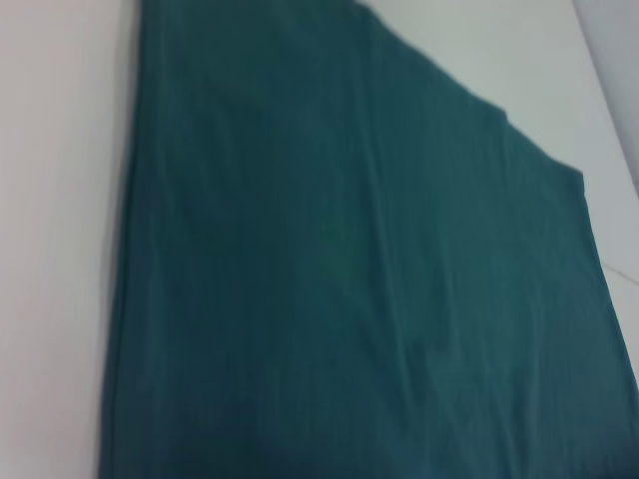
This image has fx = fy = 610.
Estimate depth: point (631, 220). (in cm) About 78.9cm.
Estimate depth: point (554, 223). (in cm) About 58.0cm.
Estimate depth: point (581, 359). (in cm) About 50.3cm.
Estimate depth: point (120, 289). (in cm) About 23.1cm.
Estimate depth: point (97, 160). (in cm) About 24.5cm.
Estimate depth: point (449, 346). (in cm) About 36.5cm.
If you stretched a string from point (581, 359) straight to point (554, 223), how long would it be (cm)? About 13.9cm.
